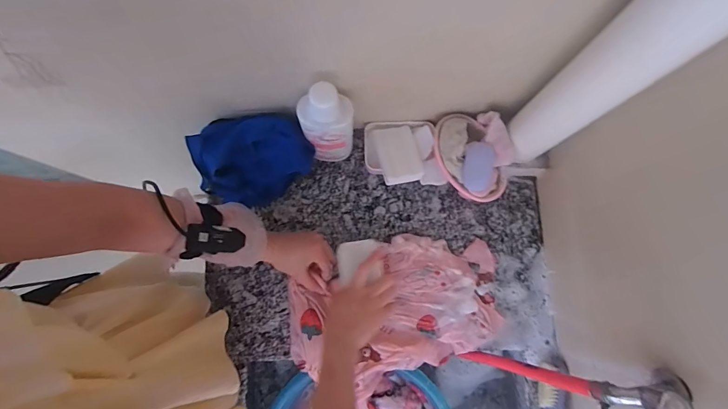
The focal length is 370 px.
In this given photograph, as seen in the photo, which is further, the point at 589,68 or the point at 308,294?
the point at 308,294

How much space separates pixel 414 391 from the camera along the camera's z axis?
676mm

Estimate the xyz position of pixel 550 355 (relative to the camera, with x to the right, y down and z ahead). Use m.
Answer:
(0.313, 0.254, 0.619)

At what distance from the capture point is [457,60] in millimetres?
481

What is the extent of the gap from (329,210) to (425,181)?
0.582 feet

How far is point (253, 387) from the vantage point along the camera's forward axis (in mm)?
753

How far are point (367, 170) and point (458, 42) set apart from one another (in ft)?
0.925

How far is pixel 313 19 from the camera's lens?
38.8 cm

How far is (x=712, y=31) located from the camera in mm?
295

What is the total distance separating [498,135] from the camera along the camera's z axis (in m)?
0.580

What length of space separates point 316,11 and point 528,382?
2.118ft

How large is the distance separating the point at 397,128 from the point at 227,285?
402mm

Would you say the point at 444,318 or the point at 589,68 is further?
the point at 444,318

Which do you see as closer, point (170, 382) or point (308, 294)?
point (170, 382)

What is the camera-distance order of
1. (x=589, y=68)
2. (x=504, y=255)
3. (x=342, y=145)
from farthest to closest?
(x=504, y=255)
(x=342, y=145)
(x=589, y=68)

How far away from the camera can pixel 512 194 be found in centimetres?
67.4

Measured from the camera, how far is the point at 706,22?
29.0cm

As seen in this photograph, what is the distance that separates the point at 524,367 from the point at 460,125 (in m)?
0.383

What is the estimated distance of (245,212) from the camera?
0.563 m

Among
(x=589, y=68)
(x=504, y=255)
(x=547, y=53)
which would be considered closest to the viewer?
(x=589, y=68)

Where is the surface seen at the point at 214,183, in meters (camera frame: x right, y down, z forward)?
(-0.249, -0.034, 0.614)

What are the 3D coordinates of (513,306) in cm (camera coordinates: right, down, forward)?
(26.2, 17.7, 64.3)

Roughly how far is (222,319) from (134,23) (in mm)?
403
